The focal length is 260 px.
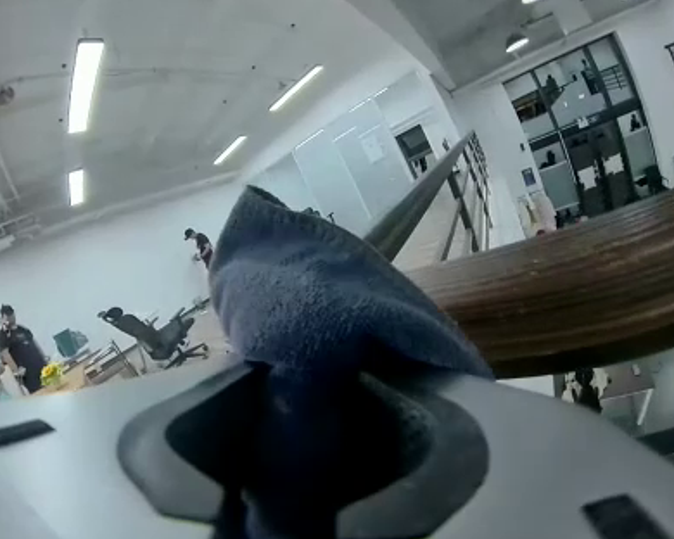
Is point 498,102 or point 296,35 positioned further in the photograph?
point 498,102

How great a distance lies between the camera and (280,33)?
3.344 meters

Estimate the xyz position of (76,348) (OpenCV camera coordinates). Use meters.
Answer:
(-3.331, 1.215, 2.475)

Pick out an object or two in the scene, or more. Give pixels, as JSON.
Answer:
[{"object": "cloth", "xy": [315, 298]}, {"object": "handrail", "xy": [647, 272]}]

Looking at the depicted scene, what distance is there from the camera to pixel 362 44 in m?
4.150

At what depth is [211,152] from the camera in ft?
21.245

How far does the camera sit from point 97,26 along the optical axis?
4.802 ft

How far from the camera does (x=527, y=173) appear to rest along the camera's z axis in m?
6.891

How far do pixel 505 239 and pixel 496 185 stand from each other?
2368 millimetres

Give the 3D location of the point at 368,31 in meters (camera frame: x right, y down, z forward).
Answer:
(0.806, -4.636, 3.939)

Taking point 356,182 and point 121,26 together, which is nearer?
point 121,26

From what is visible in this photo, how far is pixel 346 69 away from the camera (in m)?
4.641

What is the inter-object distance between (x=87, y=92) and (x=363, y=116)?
4.911 metres

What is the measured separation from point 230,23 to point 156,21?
1162 millimetres

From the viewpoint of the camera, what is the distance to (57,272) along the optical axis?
3916 millimetres

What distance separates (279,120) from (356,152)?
7.628ft

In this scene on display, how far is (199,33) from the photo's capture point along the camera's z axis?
2.559 meters
